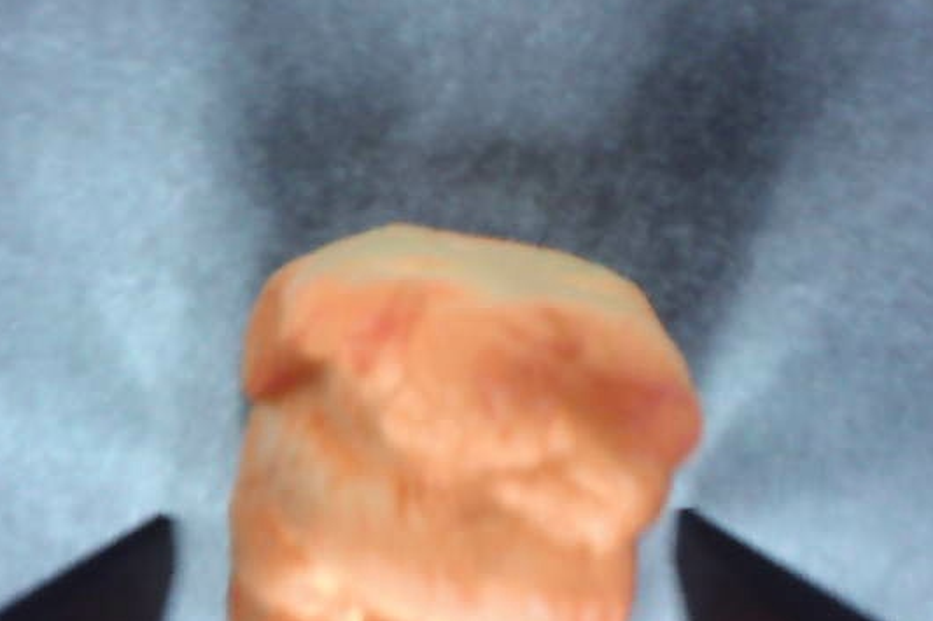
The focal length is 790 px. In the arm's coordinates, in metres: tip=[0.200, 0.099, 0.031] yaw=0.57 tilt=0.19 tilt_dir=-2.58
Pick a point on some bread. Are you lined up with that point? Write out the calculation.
Bread: pixel (461, 509)
Going straight down, the gripper lands at: (428, 536)
Error right in the picture: about 0.008 m
Error up in the picture: about 0.024 m
Picture right, in the arm's axes = (cos(yaw), sin(yaw)) = (cos(0.57), sin(0.57)) = (0.842, 0.540)
Picture up, in the arm's axes = (-sin(yaw), cos(yaw)) = (-0.540, 0.842)
Move = error right * picture right + error up * picture up = 0.008 * (0.842, 0.540) + 0.024 * (-0.540, 0.842) = (-0.006, 0.025) m
Target = tip + move = (0.200, 0.099) + (-0.006, 0.025) = (0.194, 0.124) m
Distance to move = sqrt((-0.006)^2 + 0.025^2) = 0.026 m
Lined up (within 0.02 m)? 0.026 >= 0.02, so no
